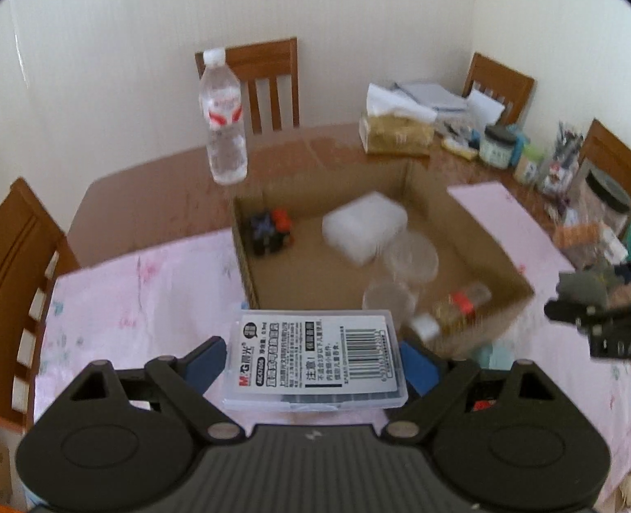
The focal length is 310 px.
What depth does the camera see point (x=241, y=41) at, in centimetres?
92.4 cm

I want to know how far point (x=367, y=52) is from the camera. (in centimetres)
109.7 cm

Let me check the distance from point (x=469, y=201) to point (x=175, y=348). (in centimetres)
46.7 cm

